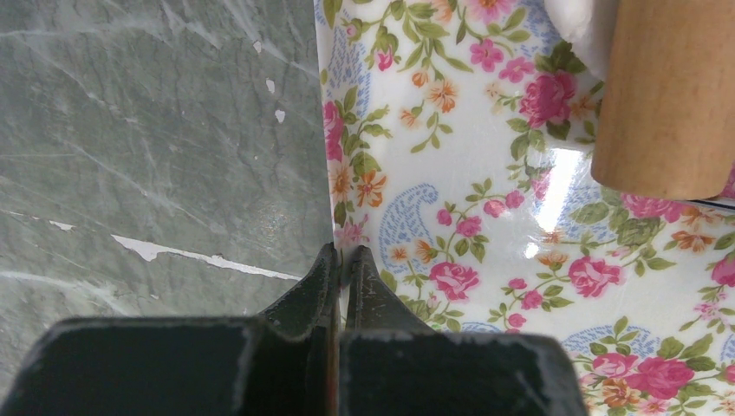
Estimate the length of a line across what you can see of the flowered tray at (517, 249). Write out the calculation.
True span ~ 13.4 cm
Edges: (333, 208), (707, 208)
Apparent span = 707 - 333 = 374 px
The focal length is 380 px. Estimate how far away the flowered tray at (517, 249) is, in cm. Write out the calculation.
Depth = focal length * true span / apparent span = 380 * 13.4 / 374 = 13.6 cm
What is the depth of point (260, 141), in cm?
14.2
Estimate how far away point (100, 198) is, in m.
0.159
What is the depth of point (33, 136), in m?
0.151
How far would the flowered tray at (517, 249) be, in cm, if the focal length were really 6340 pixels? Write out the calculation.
Depth = focal length * true span / apparent span = 6340 * 13.4 / 374 = 227.2 cm
